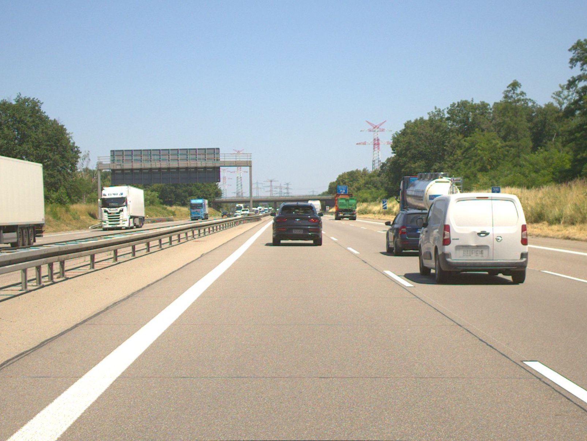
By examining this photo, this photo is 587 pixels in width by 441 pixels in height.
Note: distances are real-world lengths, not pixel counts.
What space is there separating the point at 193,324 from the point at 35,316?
2632mm

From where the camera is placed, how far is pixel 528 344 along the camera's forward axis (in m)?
14.1

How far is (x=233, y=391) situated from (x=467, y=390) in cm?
196

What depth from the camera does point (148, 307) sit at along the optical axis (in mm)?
19005

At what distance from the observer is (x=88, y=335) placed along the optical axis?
1483cm

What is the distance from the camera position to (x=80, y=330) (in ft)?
50.2

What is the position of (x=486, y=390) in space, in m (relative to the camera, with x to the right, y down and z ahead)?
(1.61, 1.41, 10.49)

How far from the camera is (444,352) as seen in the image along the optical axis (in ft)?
43.4

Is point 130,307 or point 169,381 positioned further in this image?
point 130,307

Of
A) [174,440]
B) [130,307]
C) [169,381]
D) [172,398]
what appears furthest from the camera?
[130,307]

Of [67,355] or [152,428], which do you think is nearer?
[152,428]

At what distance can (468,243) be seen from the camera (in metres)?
23.3

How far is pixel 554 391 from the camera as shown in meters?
10.5

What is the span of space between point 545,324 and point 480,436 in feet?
26.8

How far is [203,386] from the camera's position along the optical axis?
10.7 meters

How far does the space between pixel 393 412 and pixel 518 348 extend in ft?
15.1

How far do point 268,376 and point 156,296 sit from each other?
9859mm

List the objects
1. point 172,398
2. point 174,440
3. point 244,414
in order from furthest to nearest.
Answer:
point 172,398
point 244,414
point 174,440

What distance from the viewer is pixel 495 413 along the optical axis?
9.25 m

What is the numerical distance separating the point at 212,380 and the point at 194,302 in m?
9.03

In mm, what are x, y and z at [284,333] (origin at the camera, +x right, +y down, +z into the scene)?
(-112, 1344, 15091)

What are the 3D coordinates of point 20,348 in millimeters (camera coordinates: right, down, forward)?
(-2912, 1351, 13424)
